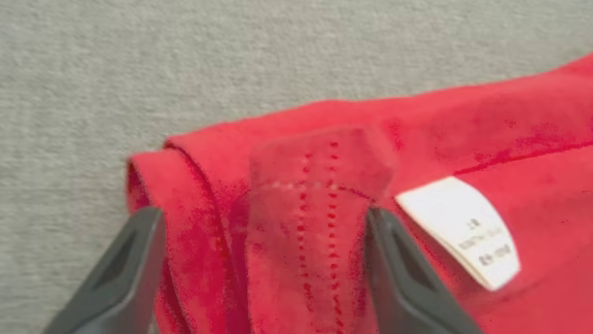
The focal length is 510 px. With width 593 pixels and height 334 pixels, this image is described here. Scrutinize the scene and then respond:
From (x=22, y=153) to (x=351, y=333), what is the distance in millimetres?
96

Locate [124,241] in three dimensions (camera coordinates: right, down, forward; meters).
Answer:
(-0.031, 0.013, 0.087)

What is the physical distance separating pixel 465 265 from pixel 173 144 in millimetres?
77

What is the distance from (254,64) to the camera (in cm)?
17.2

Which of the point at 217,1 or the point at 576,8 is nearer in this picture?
the point at 217,1

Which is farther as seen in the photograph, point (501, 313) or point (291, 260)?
point (501, 313)

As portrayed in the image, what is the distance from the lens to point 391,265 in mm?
88

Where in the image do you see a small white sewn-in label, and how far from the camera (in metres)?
(458,234), 0.130 metres

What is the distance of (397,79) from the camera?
191mm

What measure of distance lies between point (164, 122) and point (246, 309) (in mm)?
66

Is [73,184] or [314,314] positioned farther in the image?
[73,184]

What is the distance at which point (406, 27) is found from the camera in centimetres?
21.1

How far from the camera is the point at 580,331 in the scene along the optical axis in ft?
0.513

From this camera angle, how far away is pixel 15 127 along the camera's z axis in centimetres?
13.2

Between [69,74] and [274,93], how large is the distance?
64 mm

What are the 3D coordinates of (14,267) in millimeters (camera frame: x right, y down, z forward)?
(-68, 24, 114)

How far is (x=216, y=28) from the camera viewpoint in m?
0.176

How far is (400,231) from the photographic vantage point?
96mm
